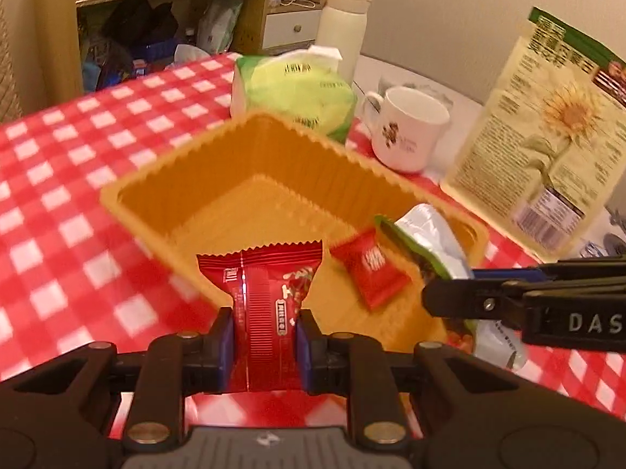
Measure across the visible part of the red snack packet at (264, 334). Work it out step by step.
True span ≈ 5.6 cm
Endpoints: (259, 247), (268, 391)
Span in the image = sqrt((268 - 259)^2 + (391 - 247)^2) = 144 px
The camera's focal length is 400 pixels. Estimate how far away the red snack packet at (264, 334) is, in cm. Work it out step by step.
Depth = focal length * true span / span in the image = 400 * 5.6 / 144 = 15.6 cm
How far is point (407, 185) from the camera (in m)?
0.361
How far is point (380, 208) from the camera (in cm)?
38.1
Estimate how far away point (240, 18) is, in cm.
118.4
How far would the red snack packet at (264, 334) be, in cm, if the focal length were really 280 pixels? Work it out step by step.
Depth = focal length * true span / span in the image = 280 * 5.6 / 144 = 10.9 cm
